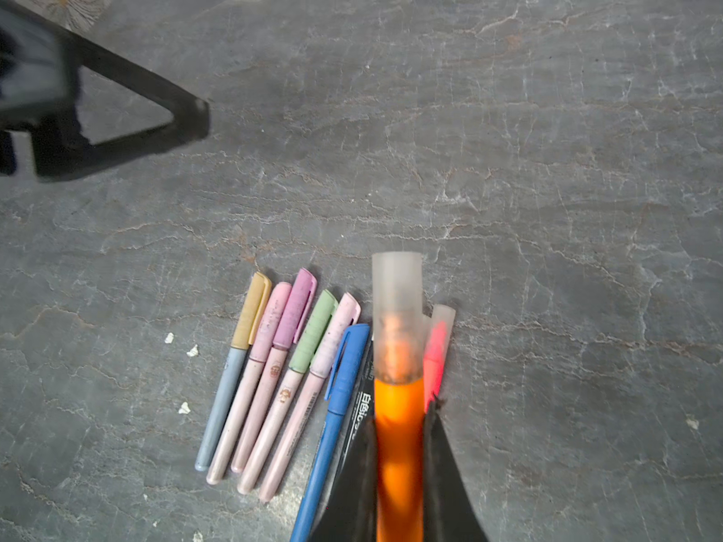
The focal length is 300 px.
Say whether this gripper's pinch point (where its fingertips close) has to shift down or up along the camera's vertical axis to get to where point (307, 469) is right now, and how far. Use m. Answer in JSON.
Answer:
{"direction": "down", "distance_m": 0.078}

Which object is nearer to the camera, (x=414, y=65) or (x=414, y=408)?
(x=414, y=408)

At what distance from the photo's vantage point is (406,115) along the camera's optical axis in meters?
0.276

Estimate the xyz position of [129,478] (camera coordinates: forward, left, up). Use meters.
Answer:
(0.262, 0.174, -0.147)

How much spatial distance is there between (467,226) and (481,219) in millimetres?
12

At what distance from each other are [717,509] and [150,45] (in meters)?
0.699

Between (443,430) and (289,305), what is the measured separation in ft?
0.600

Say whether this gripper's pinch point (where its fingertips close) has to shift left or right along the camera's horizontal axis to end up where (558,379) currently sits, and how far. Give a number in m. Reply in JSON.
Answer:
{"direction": "right", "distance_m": 0.111}

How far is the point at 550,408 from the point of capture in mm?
175

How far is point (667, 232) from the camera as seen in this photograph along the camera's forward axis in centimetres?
17.9

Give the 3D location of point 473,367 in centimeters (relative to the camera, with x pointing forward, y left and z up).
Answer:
(19.7, -7.5, -6.0)

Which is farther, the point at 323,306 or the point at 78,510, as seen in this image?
the point at 78,510

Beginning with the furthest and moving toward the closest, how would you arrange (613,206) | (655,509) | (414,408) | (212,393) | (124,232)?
(124,232)
(212,393)
(613,206)
(655,509)
(414,408)

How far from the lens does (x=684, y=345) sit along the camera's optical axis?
6.30 inches

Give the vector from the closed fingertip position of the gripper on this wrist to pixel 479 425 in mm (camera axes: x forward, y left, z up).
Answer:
(91, -63, -43)

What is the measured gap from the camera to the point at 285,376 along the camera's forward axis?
9.07 inches

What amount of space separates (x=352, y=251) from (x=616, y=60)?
262mm

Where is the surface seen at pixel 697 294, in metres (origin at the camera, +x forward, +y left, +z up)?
(0.164, -0.205, -0.014)

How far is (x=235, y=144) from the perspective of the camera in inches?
13.29

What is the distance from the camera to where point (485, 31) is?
0.275 m

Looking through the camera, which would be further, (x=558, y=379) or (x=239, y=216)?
(x=239, y=216)

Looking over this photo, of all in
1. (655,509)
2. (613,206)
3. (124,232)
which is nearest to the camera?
(655,509)

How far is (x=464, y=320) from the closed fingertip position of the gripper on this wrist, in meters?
0.129

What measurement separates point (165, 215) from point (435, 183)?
27.6 cm

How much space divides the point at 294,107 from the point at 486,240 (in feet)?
0.786

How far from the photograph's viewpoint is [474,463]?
182 millimetres

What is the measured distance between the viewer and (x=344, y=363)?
8.56 inches
